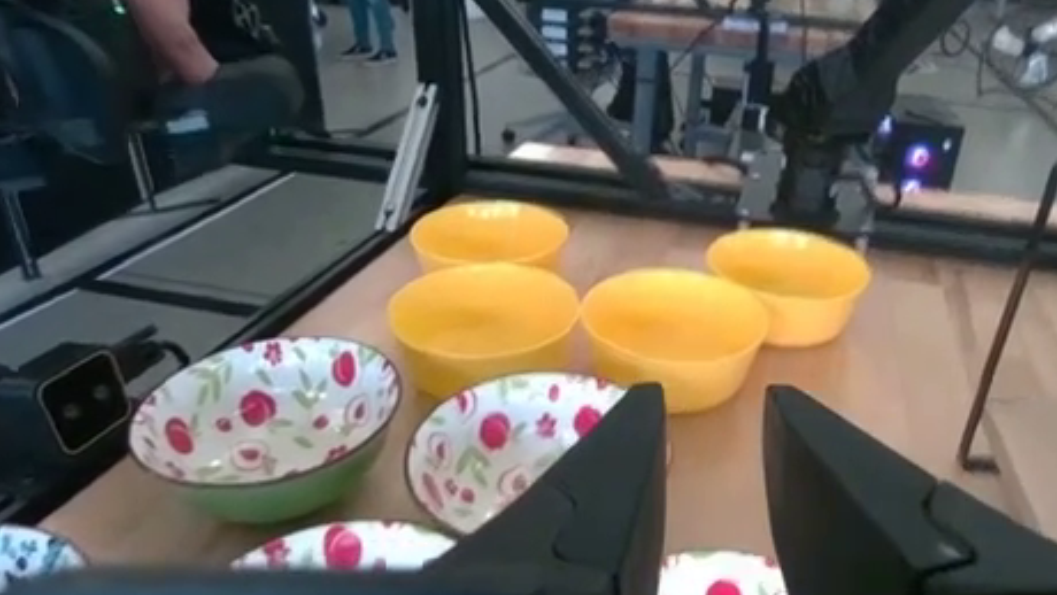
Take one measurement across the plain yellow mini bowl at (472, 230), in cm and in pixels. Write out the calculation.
Real size ≈ 13.4 cm
Edges: (410, 235), (568, 235)
Size in the image = 568 − 410 = 158 px
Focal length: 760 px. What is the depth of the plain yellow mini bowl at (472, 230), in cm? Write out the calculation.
Depth = focal length × real size / size in the image = 760 × 13.4 / 158 = 64.5 cm
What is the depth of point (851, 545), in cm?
7.6
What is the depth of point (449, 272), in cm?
57.7
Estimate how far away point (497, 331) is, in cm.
56.7
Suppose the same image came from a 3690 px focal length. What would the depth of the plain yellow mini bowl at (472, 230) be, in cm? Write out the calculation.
Depth = focal length × real size / size in the image = 3690 × 13.4 / 158 = 312.9 cm
